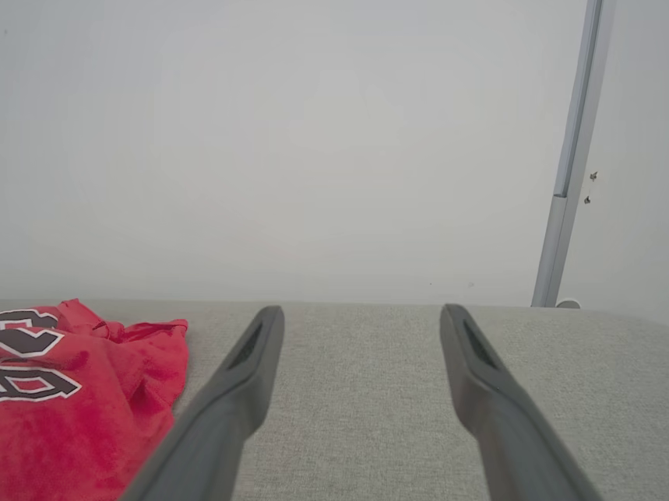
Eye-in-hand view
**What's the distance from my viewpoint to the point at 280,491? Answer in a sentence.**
The point at 280,491 is at a depth of 24.0 cm.

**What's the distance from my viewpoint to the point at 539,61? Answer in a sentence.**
The point at 539,61 is at a depth of 51.6 cm.

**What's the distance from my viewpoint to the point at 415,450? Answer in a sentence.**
The point at 415,450 is at a depth of 26.2 cm.

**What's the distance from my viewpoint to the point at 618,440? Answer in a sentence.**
The point at 618,440 is at a depth of 26.7 cm.

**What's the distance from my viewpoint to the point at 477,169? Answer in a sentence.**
The point at 477,169 is at a depth of 56.9 cm.

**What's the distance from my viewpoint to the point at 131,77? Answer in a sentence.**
The point at 131,77 is at a depth of 54.1 cm.

